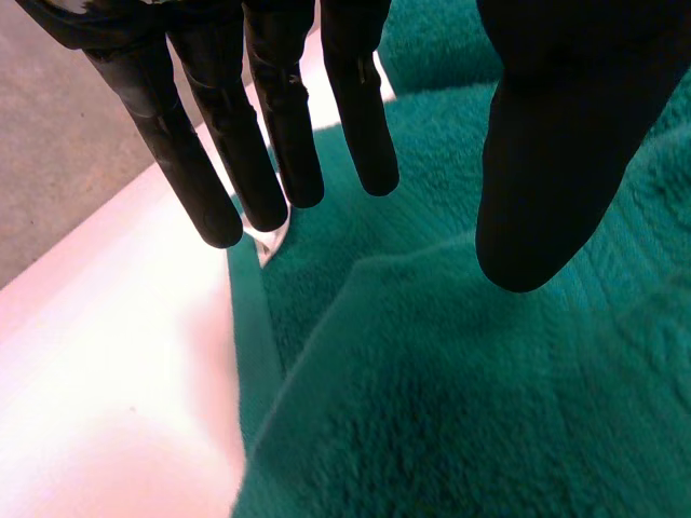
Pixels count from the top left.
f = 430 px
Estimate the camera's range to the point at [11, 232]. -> 454 mm.
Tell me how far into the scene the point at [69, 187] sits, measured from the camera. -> 484 mm.
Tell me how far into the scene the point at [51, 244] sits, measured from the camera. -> 480 mm.
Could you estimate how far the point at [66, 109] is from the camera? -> 469 mm.
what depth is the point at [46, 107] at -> 457 mm.
